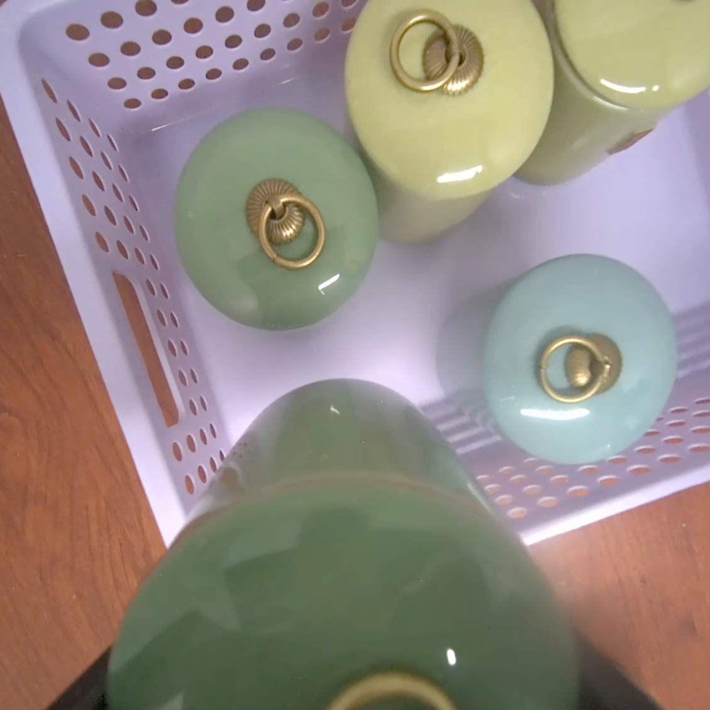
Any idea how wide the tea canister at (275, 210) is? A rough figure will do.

Something like 8 centimetres.

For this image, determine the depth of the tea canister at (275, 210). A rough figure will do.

Close to 16 centimetres.

